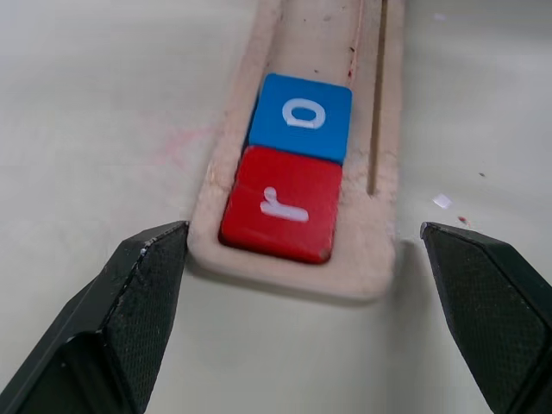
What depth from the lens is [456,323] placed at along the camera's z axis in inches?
3.21

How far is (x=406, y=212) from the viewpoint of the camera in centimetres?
10.5

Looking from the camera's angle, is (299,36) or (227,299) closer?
(227,299)

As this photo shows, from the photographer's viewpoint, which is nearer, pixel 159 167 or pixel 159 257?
pixel 159 257

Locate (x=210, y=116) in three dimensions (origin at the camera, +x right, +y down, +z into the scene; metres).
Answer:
(-0.023, -0.033, 0.120)

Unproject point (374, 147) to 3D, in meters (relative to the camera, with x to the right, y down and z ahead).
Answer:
(0.032, -0.020, 0.111)

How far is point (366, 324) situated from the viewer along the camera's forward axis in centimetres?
9.3

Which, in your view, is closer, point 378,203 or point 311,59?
point 378,203

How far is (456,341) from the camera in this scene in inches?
3.23

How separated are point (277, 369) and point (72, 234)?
0.233 feet

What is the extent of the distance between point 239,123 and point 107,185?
46 mm

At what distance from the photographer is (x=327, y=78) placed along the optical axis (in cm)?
12.4

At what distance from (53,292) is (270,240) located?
2.38 inches

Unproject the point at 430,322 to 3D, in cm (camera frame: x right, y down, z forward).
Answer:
(4.3, 3.2, 9.4)

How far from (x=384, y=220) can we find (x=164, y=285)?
0.207ft

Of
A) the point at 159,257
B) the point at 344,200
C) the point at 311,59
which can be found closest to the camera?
the point at 159,257

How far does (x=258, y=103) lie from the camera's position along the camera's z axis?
0.370 ft

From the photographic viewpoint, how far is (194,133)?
116 mm

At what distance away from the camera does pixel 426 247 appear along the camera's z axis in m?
0.096

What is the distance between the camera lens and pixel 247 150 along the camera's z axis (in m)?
0.103

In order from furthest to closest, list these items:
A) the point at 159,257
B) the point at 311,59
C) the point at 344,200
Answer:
the point at 311,59
the point at 344,200
the point at 159,257

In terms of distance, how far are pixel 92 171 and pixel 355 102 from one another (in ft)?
0.296

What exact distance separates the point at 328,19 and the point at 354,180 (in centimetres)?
7.7
